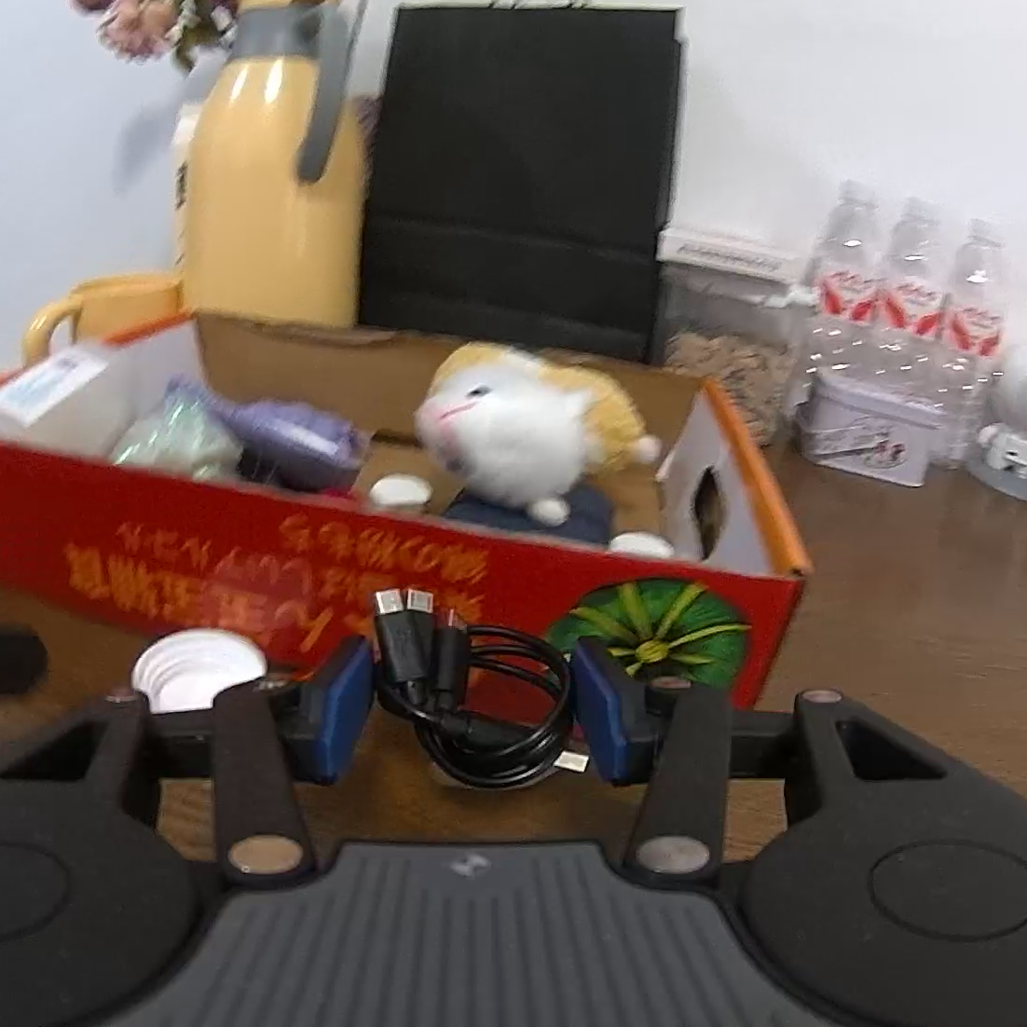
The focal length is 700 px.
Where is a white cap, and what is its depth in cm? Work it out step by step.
Position in the image: (401, 490)
Edge pixels: (370, 488), (430, 495)
Size in the image = √((430 − 370)² + (495 − 488)²) = 60 px
Real size ≈ 2.9 cm
Depth = focal length × real size / size in the image = 700 × 2.9 / 60 = 33.8 cm
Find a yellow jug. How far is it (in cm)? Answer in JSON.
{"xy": [276, 171], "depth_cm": 42.7}
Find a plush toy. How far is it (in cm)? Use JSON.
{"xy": [514, 423], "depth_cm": 23.9}
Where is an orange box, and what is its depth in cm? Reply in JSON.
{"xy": [157, 554], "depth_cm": 20.7}
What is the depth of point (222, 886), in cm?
5.2
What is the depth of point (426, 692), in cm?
12.8
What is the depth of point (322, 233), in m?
0.461
